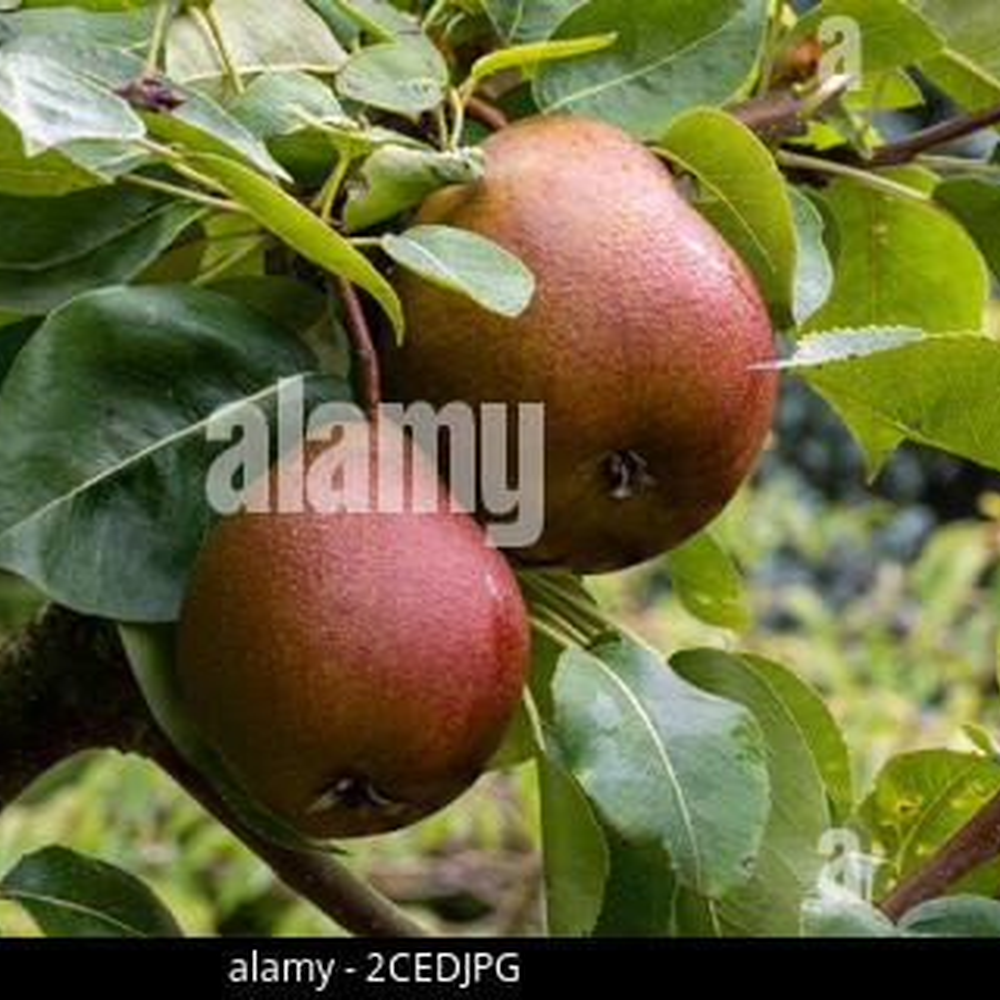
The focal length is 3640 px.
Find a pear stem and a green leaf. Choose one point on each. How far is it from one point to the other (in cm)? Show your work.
Pear stem: pixel (360, 351), depth ≈ 65.0 cm
Green leaf: pixel (117, 445), depth ≈ 64.7 cm
Offset across the image ≈ 4.6 cm
Depth offset = 65.0 - 64.7 = 0.3 cm
Straight-line distance = √(offset across the image² + depth offset²) = √(4.6² + 0.3²) = 4.6 cm
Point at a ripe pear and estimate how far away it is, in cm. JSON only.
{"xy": [601, 339], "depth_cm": 63.5}
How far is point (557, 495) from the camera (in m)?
0.648
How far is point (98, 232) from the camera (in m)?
0.675
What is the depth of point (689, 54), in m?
0.702
